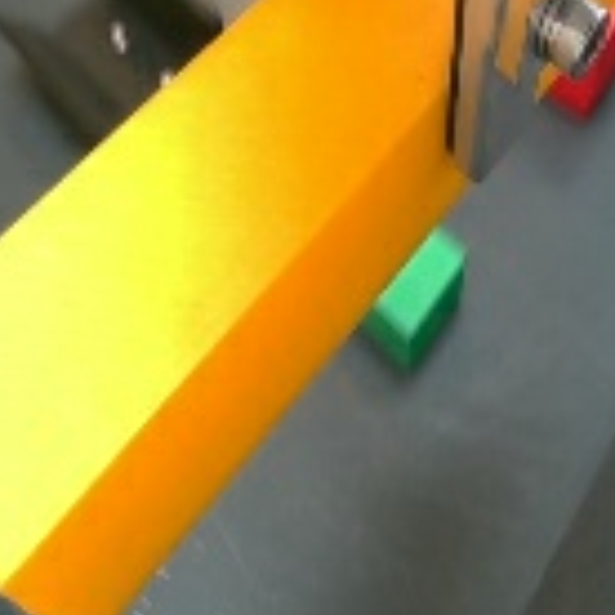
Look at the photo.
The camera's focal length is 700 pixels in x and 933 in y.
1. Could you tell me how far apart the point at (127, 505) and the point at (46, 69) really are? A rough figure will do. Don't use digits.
Thirteen inches.
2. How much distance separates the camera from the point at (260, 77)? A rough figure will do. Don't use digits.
Six inches.
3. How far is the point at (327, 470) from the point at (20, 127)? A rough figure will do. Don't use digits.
Ten inches.
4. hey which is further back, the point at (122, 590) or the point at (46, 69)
The point at (46, 69).
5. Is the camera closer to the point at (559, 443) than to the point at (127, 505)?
No.
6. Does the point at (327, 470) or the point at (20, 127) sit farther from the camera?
The point at (20, 127).
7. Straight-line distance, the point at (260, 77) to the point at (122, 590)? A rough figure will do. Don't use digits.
Three inches.
